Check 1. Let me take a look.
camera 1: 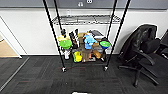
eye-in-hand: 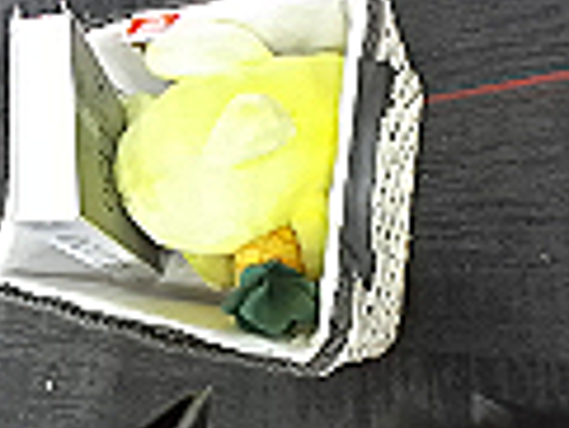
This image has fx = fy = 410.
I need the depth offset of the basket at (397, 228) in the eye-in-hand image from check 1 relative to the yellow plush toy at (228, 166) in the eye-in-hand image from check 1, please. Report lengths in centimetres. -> 5.6
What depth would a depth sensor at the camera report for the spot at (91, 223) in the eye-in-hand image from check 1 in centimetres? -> 28.4
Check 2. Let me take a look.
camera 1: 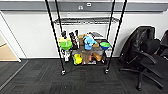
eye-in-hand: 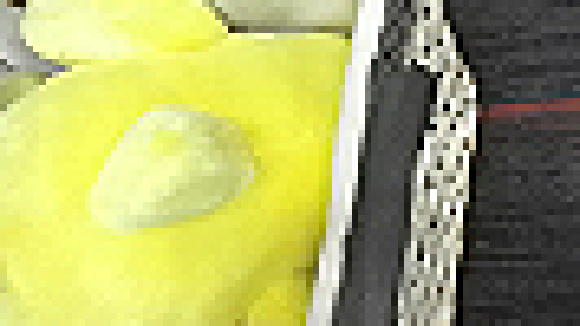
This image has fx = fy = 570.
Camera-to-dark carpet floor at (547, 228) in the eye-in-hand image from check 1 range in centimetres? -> 36.0
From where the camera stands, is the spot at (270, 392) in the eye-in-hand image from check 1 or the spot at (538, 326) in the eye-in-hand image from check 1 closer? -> spot at (538, 326) in the eye-in-hand image from check 1
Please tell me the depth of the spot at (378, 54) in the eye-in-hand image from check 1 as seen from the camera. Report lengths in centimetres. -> 29.0
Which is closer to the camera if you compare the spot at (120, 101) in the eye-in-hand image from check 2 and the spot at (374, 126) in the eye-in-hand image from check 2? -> spot at (374, 126) in the eye-in-hand image from check 2
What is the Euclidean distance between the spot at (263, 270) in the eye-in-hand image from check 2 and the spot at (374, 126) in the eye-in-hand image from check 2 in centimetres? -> 9.5
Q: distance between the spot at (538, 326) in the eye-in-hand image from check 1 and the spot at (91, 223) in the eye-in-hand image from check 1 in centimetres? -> 36.5
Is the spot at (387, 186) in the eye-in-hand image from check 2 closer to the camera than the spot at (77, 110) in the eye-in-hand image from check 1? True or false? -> True
